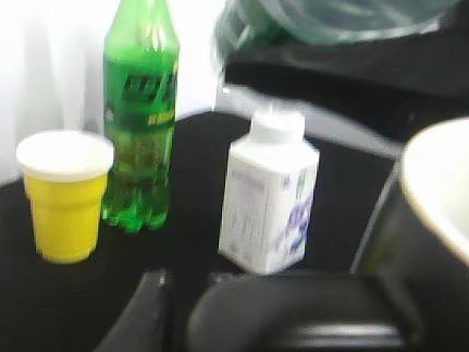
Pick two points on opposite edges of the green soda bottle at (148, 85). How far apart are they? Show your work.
True span ≈ 5.7 cm
Edges: (103, 85), (176, 85)
Apparent span = 176 − 103 = 73 px
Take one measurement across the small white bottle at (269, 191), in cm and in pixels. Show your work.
True span ≈ 6.9 cm
Edges: (224, 185), (312, 197)
Apparent span = √((312 − 224)² + (197 − 185)²) = 89 px
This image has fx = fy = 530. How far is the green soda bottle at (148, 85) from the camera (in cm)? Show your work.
Depth = focal length × true span ÷ apparent span = 530 × 5.7 ÷ 73 = 41.4 cm
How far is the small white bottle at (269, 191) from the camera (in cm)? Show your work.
Depth = focal length × true span ÷ apparent span = 530 × 6.9 ÷ 89 = 41.1 cm
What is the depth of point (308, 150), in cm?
40.7
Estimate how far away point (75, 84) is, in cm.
57.8
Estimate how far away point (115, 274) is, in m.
0.41
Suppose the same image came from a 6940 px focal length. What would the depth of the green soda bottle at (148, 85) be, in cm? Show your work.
Depth = focal length × true span ÷ apparent span = 6940 × 5.7 ÷ 73 = 541.9 cm
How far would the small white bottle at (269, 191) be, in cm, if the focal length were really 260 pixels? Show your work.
Depth = focal length × true span ÷ apparent span = 260 × 6.9 ÷ 89 = 20.2 cm
